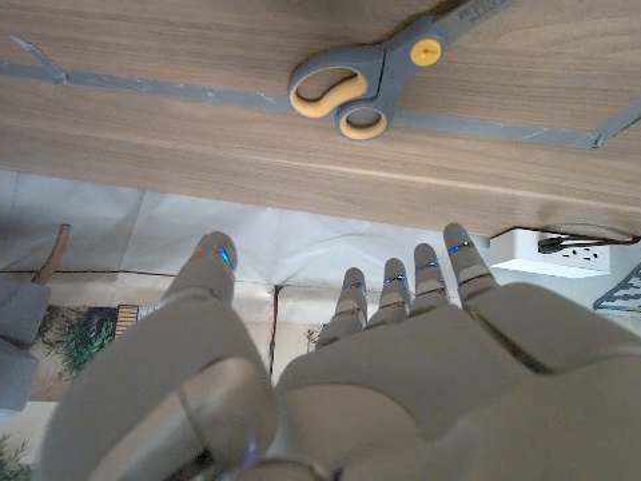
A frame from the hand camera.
Please report the distance between the lens and the point at (x=30, y=421).
A. 0.417 metres B. 0.719 metres
Answer: A
Report the point-to-point distance between the point at (x=425, y=144) and the point at (x=4, y=207).
A. 0.972 metres B. 0.684 metres
Answer: B
The point at (x=425, y=144) is it farther from camera than the point at (x=457, y=70)?
A. Yes B. No
Answer: A
I'd like the distance from the camera to the point at (x=4, y=207).
A. 0.520 metres B. 2.237 metres C. 1.078 metres D. 4.643 metres
Answer: A
What's the distance between the point at (x=30, y=421) and the point at (x=457, y=70)?
A. 3.533 metres B. 1.133 metres C. 2.001 metres D. 0.642 metres
Answer: D
Between the point at (x=71, y=290) and the point at (x=617, y=193), which is at greater depth?
A. the point at (x=71, y=290) B. the point at (x=617, y=193)
Answer: A
Please estimate how far the point at (x=71, y=290) lies from the point at (x=31, y=124).
A. 0.236 metres B. 0.913 metres C. 0.464 metres
Answer: A
